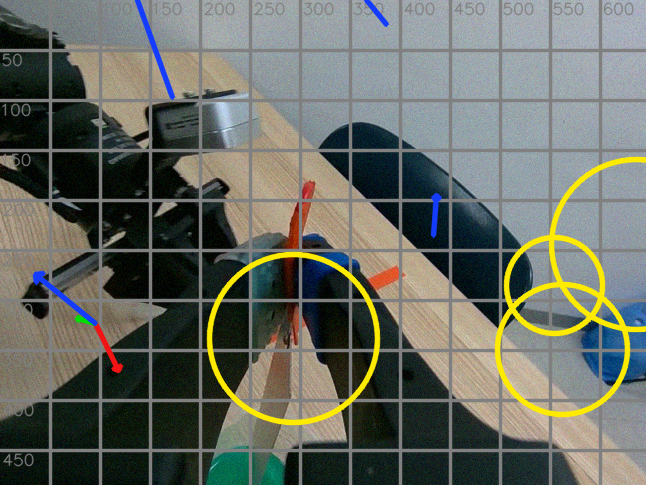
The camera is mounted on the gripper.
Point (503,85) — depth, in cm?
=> It's about 95.7 centimeters away.
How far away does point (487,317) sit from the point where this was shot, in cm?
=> 57.4 centimeters.
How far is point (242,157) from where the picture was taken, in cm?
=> That's 63.1 centimeters.
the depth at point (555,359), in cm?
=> I'd say 168.0 centimeters.
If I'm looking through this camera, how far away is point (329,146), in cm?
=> 72.5 centimeters or so.
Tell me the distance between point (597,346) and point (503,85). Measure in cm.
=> About 134.0 centimeters, straight-line.
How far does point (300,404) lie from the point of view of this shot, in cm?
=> That's 38.2 centimeters.
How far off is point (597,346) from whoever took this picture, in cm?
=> The depth is 169.6 centimeters.
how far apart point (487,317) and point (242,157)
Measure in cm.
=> Approximately 44.7 centimeters.
